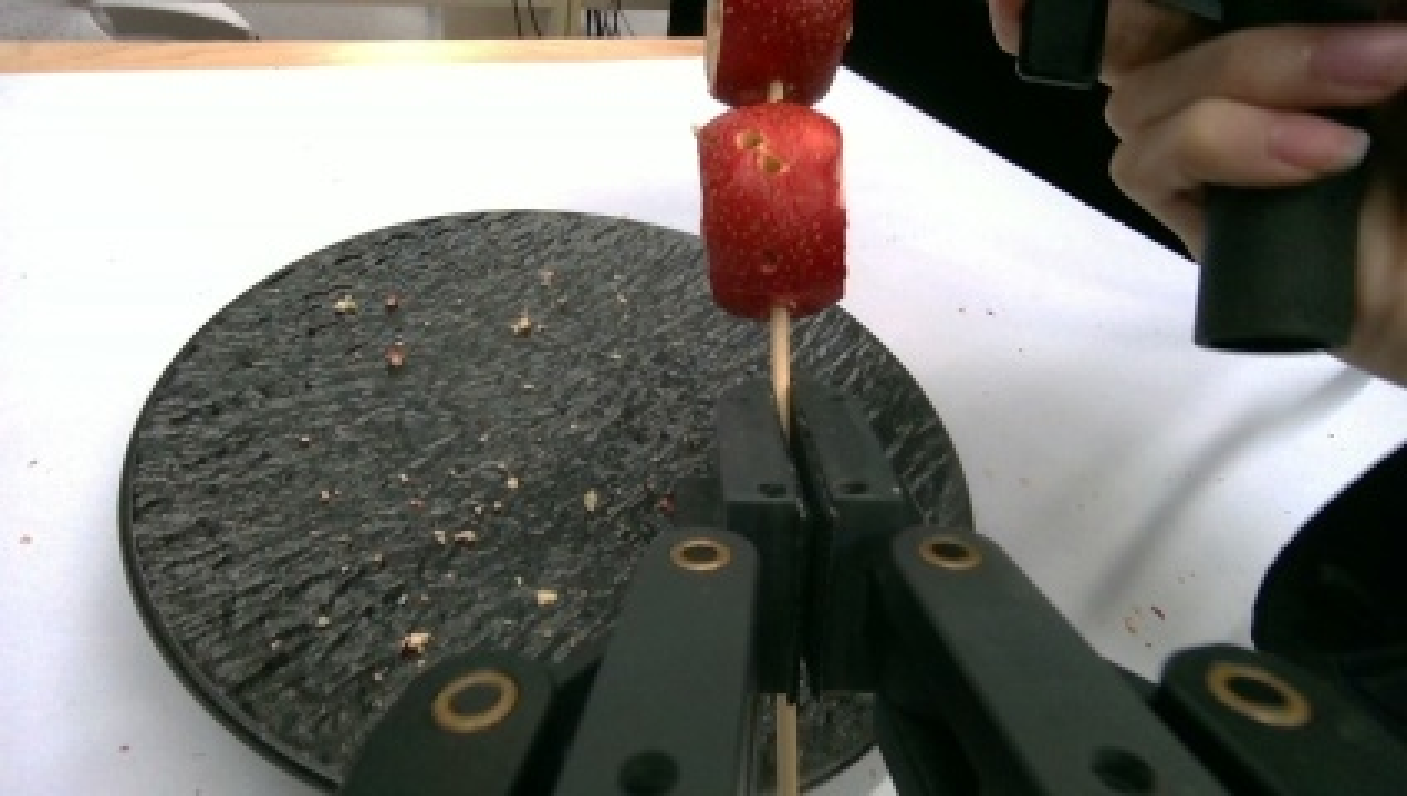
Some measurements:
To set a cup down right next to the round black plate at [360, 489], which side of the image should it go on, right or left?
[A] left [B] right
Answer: [A] left
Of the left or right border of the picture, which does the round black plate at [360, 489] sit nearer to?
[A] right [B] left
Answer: [B] left
